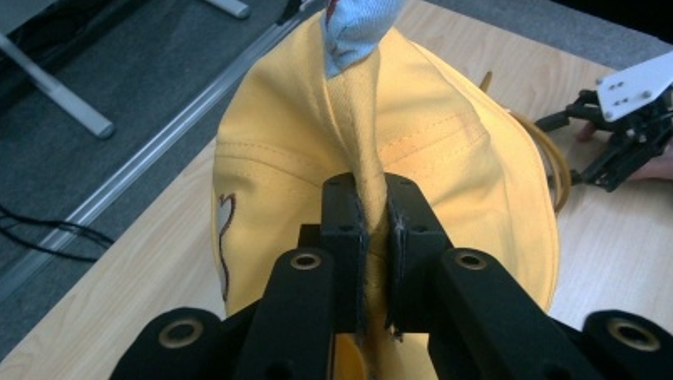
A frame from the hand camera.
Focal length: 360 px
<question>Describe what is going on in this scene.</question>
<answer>A black gripper is pinching a fold of yellow fabric, which looks like a hat or bag, above a light wooden table. A piece of light blue fabric sits at the top of the fold, and another black and white mechanical device is at the right with part of a hand beside it. Beyond the table are a grey carpet, metal legs and some black cables.</answer>
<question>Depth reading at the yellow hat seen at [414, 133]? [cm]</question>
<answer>14cm</answer>
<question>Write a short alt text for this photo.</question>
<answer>A black robotic gripper holds a fold of yellow cloth over a wooden table.</answer>
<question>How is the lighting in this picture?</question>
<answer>The lighting is soft and even indoor light, bright enough to see the tabletop clearly, with the floor looking darker.</answer>
